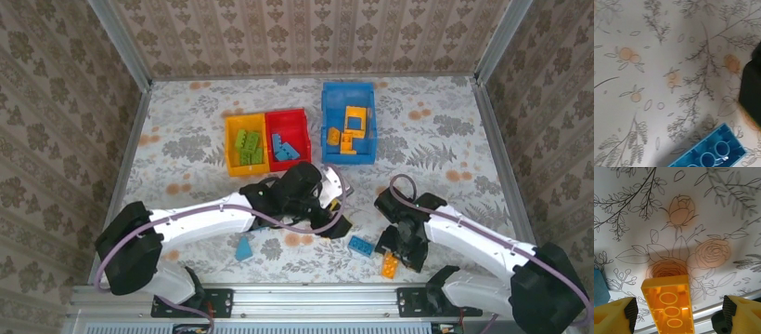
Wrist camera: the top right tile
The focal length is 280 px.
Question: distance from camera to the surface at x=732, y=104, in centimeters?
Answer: 26.4 cm

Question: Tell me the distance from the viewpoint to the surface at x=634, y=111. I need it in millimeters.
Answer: 235 mm

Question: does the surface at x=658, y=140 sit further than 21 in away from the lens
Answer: No

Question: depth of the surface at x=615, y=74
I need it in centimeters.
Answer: 24.4 cm

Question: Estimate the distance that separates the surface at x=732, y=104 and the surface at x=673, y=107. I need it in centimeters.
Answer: 5.9 cm

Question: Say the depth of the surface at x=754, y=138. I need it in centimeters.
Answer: 25.7 cm

